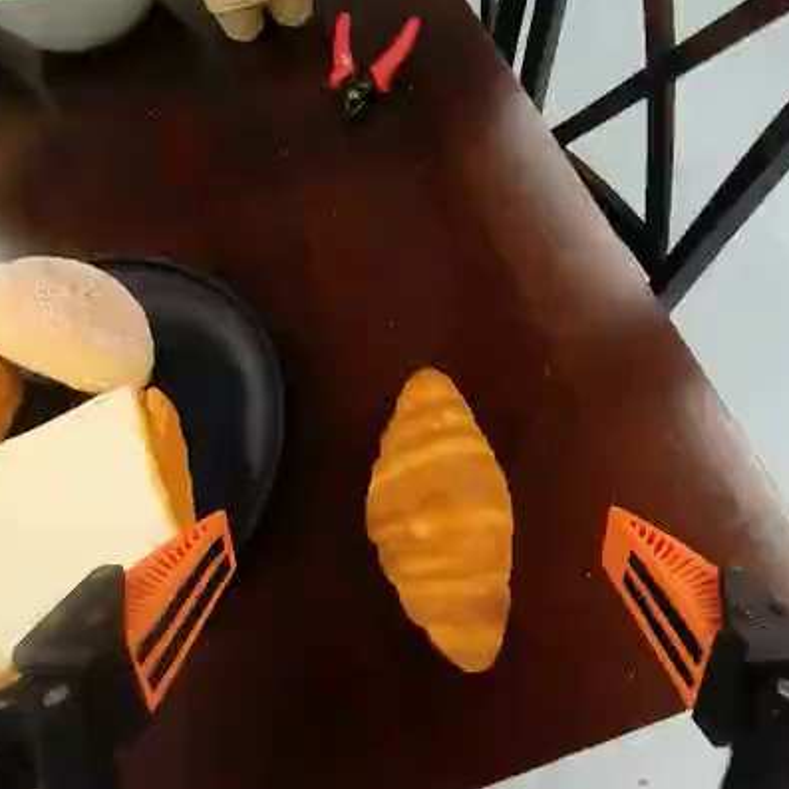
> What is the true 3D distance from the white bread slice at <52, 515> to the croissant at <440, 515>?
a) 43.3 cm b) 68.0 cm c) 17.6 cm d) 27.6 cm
c) 17.6 cm
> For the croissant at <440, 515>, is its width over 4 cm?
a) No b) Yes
b) Yes
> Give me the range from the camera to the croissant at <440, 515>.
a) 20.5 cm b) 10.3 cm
a) 20.5 cm
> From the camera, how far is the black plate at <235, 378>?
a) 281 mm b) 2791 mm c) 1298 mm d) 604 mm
a) 281 mm
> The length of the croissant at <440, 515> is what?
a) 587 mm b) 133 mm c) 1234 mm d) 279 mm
b) 133 mm
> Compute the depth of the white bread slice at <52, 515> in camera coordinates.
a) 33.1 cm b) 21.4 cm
b) 21.4 cm
